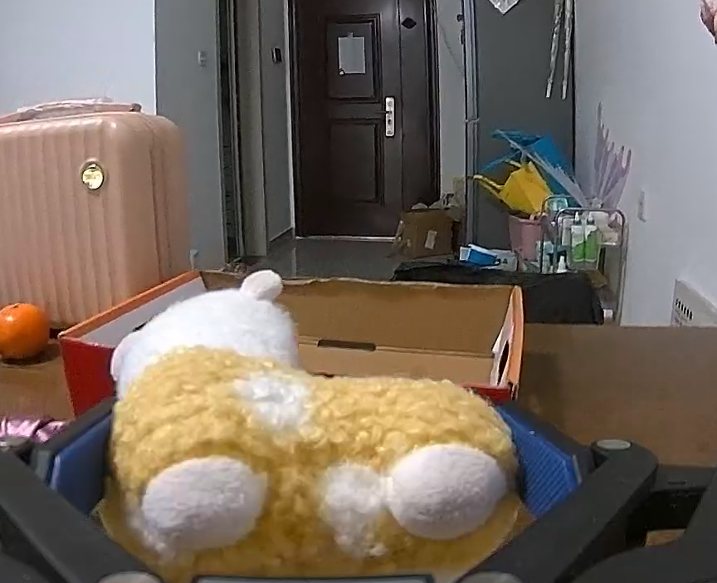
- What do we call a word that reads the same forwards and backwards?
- A word that reads the same in both directions is called a palindrome.
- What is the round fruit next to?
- The round fruit is next to the pink suitcase.
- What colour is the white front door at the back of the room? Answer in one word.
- Brown.
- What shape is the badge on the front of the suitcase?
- Round.
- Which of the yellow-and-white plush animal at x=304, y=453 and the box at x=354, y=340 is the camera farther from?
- the box
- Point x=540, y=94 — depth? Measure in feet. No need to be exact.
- around 9 feet
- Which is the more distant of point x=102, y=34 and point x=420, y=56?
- point x=420, y=56
